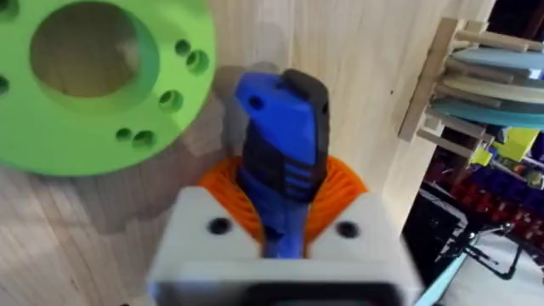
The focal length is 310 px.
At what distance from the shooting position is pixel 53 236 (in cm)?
13.8

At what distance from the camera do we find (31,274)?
0.139m

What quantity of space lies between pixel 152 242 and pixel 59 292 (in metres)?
0.047

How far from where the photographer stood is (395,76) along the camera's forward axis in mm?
279

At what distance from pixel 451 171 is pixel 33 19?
1350mm

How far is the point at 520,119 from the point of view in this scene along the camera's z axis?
265mm

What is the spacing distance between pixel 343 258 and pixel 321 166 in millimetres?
59

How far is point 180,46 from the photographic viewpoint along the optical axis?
118mm

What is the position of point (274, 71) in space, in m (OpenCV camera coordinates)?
(-0.001, -0.044, 0.179)

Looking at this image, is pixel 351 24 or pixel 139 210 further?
pixel 351 24

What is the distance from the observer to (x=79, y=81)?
0.369 feet

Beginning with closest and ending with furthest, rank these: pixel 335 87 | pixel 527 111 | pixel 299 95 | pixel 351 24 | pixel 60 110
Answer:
pixel 60 110
pixel 299 95
pixel 351 24
pixel 335 87
pixel 527 111

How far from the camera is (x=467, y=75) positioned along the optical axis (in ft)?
0.928

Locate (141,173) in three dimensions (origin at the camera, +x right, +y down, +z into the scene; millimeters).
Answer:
(-66, 12, 152)

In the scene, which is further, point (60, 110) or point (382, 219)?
point (382, 219)

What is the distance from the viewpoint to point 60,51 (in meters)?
0.105

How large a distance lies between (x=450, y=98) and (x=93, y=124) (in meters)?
0.306

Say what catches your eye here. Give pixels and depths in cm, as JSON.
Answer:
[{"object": "blue screwdriver", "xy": [280, 144], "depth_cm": 16.5}, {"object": "green disc", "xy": [94, 77], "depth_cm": 11.5}]
